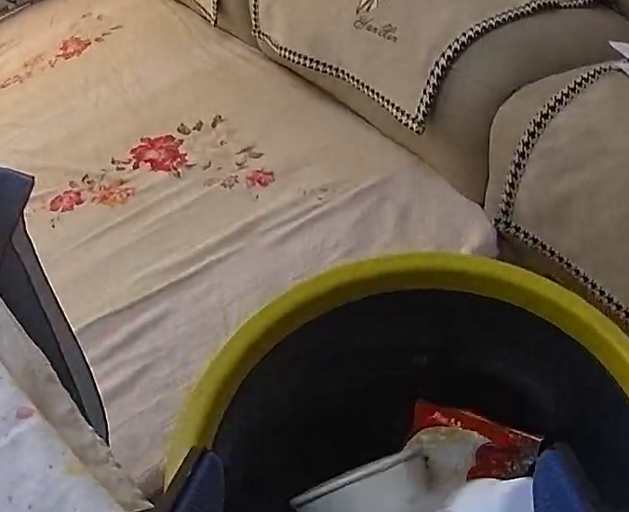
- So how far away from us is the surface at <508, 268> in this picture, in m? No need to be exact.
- Around 0.28 meters
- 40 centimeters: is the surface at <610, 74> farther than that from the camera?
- Yep
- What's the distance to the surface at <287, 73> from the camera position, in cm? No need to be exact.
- Around 132 centimeters
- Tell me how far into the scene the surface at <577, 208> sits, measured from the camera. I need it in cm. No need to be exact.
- Around 73 centimeters
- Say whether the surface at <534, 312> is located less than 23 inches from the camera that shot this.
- Yep
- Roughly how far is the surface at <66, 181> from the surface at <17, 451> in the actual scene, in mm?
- Around 1057 millimeters
